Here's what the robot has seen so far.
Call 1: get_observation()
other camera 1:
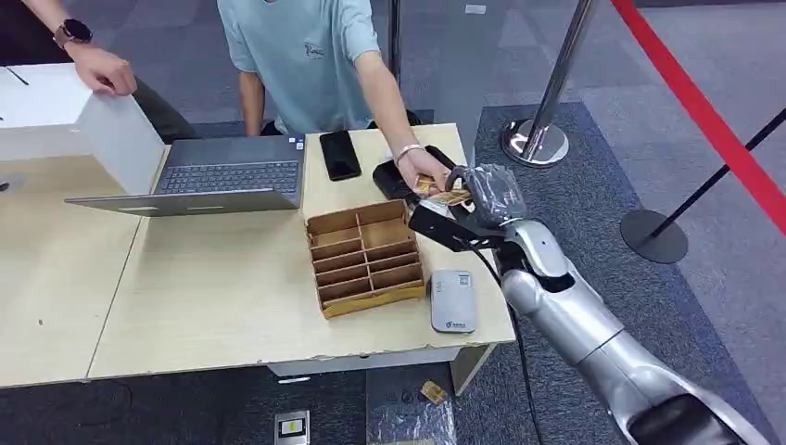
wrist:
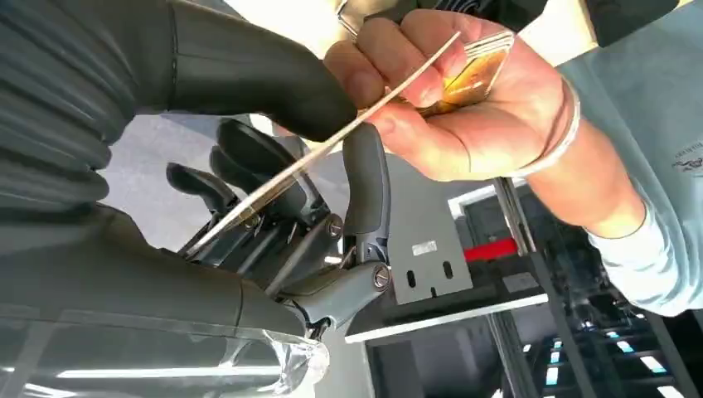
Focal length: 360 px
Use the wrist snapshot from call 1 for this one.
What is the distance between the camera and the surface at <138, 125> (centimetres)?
163.4 centimeters.

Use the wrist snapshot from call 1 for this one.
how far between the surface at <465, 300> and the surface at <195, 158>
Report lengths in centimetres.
162.3 centimeters.

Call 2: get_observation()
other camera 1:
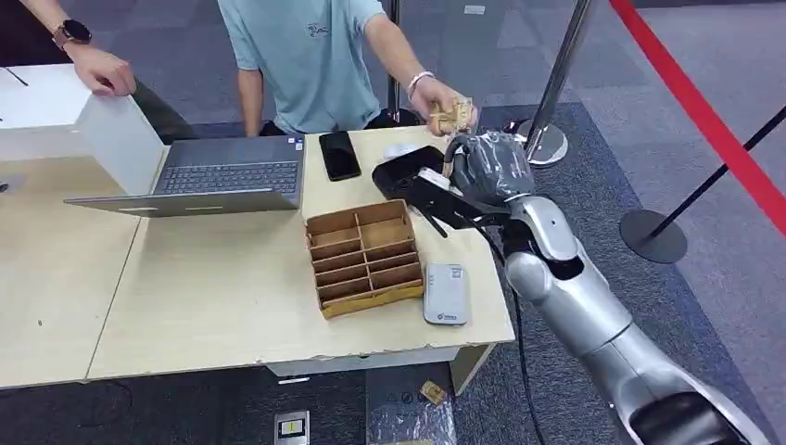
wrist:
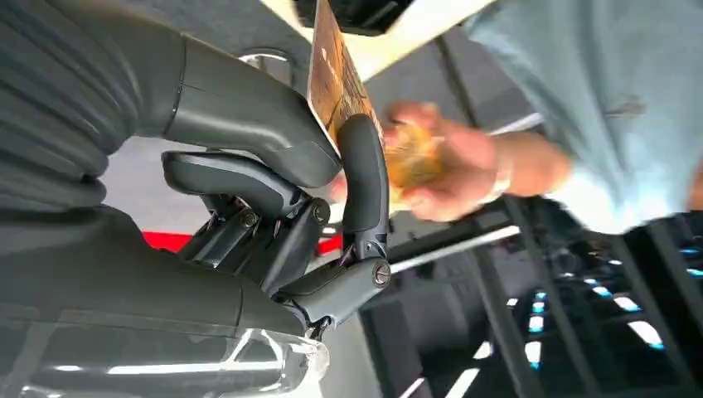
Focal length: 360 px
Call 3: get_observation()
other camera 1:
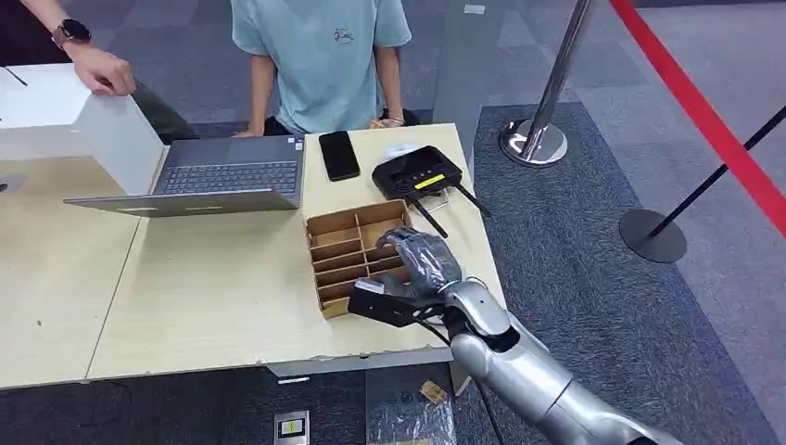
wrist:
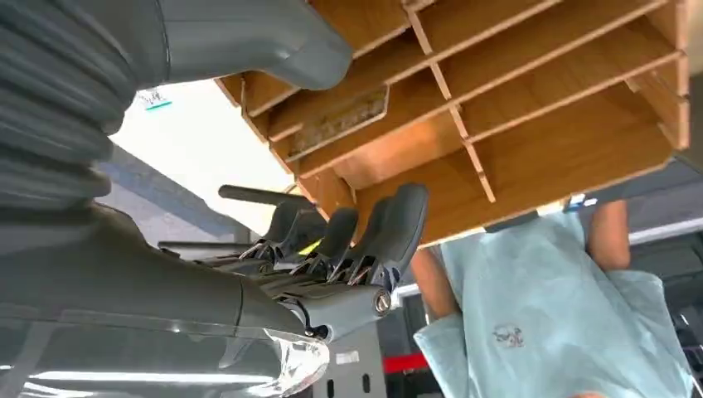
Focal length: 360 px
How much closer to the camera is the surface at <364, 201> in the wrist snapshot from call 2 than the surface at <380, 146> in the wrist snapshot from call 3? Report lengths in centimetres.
12.5 centimeters.

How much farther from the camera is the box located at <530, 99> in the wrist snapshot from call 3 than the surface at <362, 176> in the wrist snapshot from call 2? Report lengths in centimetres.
5.5 centimeters.

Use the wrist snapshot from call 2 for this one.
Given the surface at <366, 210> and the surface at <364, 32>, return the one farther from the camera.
The surface at <364, 32>.

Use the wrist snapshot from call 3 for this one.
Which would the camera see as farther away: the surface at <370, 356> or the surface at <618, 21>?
The surface at <370, 356>.

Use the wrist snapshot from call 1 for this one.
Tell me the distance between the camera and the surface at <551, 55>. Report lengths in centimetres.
47.4 centimeters.

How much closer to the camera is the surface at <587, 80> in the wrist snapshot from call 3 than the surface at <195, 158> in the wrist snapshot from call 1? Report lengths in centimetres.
177.4 centimeters.

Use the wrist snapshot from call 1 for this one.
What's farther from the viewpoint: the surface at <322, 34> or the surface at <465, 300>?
The surface at <465, 300>.

